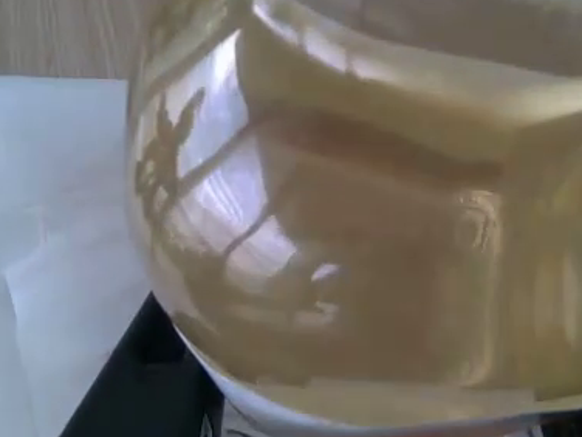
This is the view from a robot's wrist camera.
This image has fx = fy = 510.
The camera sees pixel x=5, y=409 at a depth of 112 mm.
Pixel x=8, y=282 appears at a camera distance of 135 mm.
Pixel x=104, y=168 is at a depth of 163 mm.
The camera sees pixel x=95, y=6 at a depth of 341 mm.
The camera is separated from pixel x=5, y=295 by 132 mm.
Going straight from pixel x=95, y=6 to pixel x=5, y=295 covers 268 mm.
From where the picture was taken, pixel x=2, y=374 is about 117 mm away.
